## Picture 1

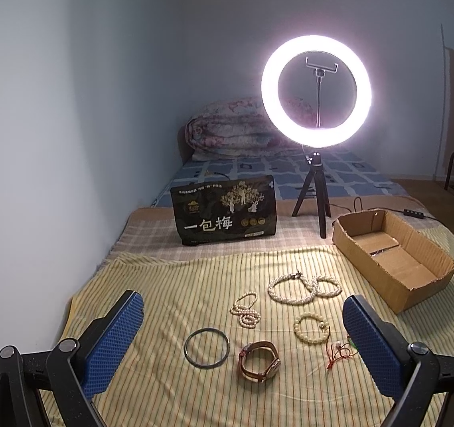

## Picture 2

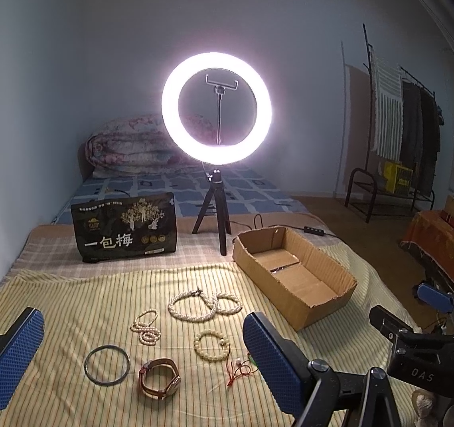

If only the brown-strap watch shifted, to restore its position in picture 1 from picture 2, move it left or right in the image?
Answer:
Right
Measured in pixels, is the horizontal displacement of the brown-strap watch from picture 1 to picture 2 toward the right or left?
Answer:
Left
